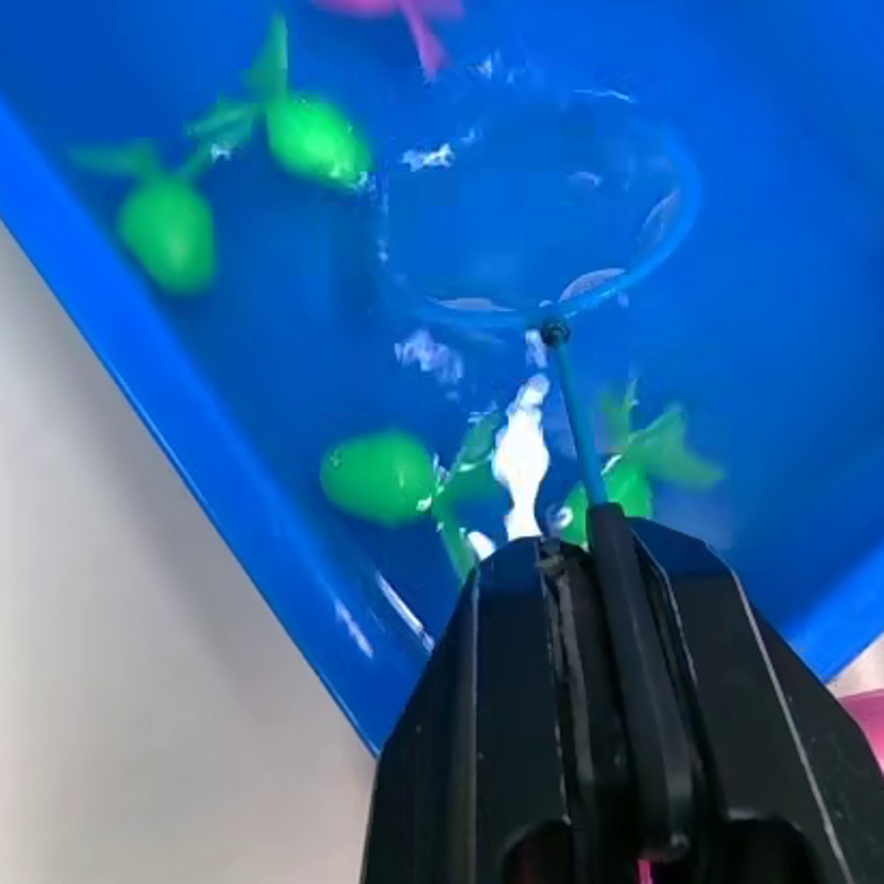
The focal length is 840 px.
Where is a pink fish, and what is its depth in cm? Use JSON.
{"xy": [432, 59], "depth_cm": 19.2}
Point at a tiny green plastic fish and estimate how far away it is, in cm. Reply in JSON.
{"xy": [318, 144], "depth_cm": 17.6}
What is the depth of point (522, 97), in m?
0.193
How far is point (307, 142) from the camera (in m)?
0.176
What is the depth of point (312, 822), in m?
0.170
